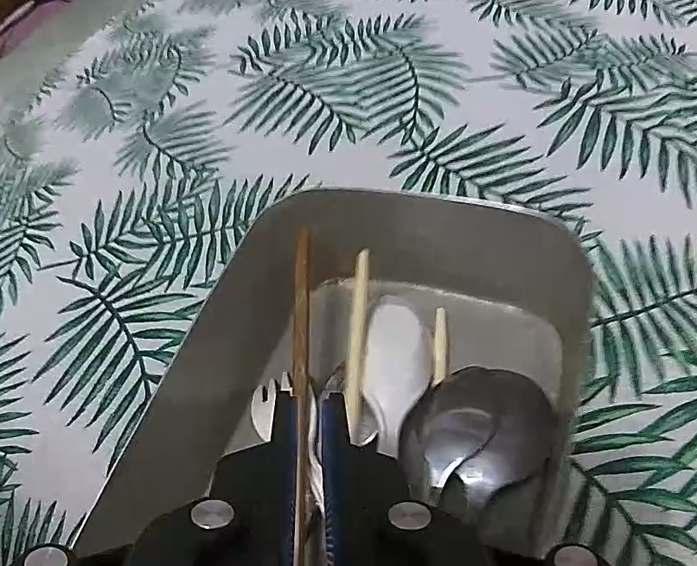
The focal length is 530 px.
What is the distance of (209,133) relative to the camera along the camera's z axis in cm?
34.3

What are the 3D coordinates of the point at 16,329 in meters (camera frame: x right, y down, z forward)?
(-0.193, 0.028, 0.268)

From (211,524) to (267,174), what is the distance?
248 mm

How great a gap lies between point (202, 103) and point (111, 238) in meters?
0.132

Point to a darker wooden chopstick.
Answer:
(303, 302)

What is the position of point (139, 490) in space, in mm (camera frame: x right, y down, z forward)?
(-66, 67, 153)

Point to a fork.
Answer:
[266, 393]

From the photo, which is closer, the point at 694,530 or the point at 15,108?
the point at 694,530

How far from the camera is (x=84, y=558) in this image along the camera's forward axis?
0.221 ft

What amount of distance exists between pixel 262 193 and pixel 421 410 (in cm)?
16.3

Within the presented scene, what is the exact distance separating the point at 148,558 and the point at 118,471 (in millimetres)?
89

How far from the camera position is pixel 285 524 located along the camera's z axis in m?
0.079

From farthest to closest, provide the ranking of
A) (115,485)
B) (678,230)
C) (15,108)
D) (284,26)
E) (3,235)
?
1. (15,108)
2. (284,26)
3. (3,235)
4. (678,230)
5. (115,485)

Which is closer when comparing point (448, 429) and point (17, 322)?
point (448, 429)

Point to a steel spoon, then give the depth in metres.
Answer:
[485, 433], 0.174 metres

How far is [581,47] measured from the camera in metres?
0.327

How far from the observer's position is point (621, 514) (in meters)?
0.155

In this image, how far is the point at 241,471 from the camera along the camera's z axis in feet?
0.301

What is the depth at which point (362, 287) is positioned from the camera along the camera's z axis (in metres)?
0.208

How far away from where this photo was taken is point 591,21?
0.349 meters

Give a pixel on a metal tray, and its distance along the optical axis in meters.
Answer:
(485, 223), 0.183 meters
